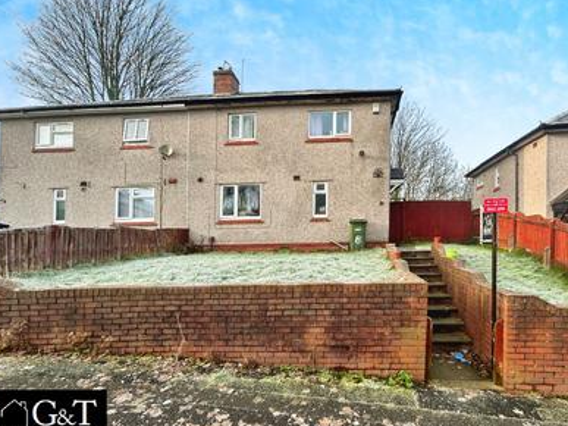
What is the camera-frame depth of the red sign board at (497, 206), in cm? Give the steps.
Opposite edges: (482, 205), (508, 205)
Real span across the line of sight ≈ 35.5 cm
Apparent span = 508 - 482 = 26 px
Focal length ≈ 350 px
Distance from the camera = focal length × real span / apparent span = 350 × 35.5 / 26 = 477.9 cm
